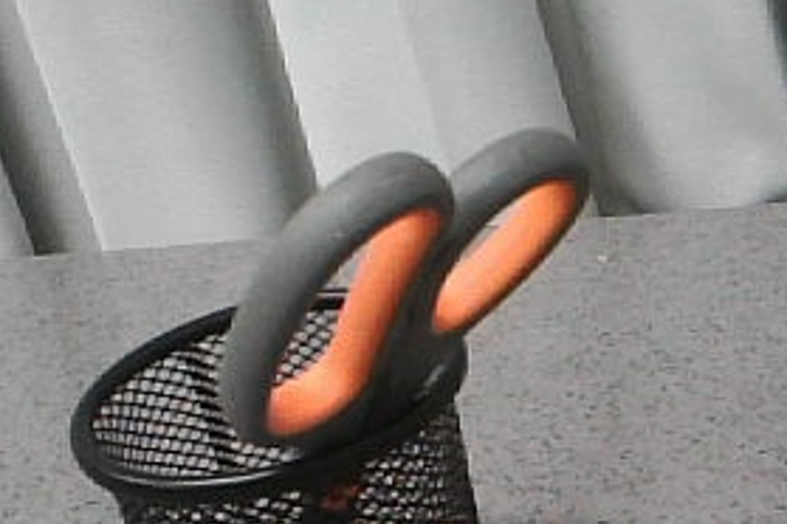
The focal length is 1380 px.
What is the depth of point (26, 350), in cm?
57.7
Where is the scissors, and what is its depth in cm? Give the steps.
Position in the image: (421, 288)
Endpoints: (243, 437), (505, 138)
Size in pixels = sqrt((505 - 243)^2 + (437 - 138)^2) = 398 px
Real size ≈ 7.1 cm
Distance from the camera = focal length * real size / size in pixels = 1380 * 7.1 / 398 = 24.6 cm
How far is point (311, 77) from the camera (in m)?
0.641
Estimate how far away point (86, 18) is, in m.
0.639
